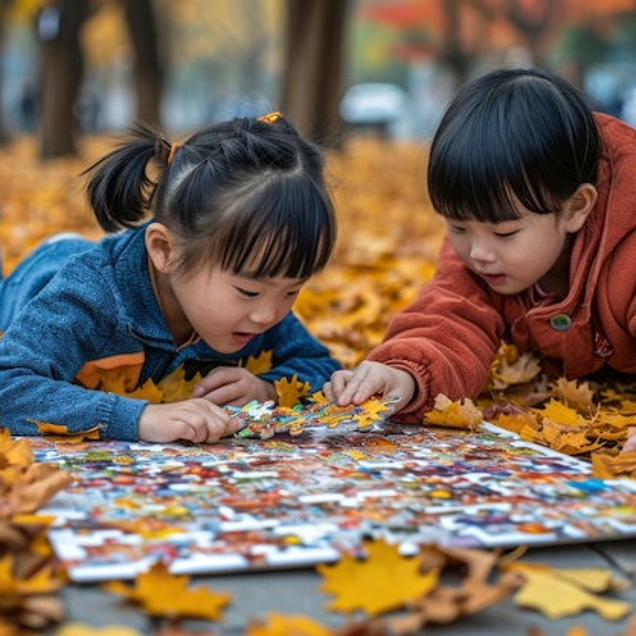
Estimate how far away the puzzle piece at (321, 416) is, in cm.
254.3
